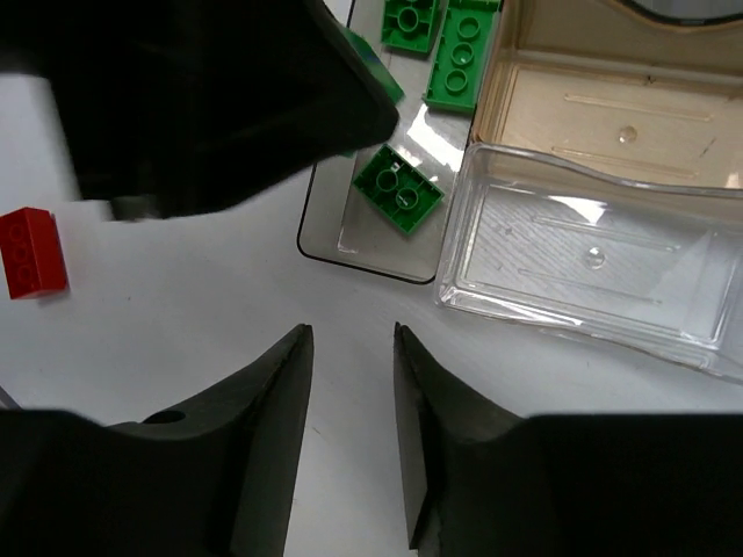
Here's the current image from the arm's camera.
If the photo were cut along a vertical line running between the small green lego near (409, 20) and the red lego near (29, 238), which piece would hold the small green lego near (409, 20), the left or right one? right
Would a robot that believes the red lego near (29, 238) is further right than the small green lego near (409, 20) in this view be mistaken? yes
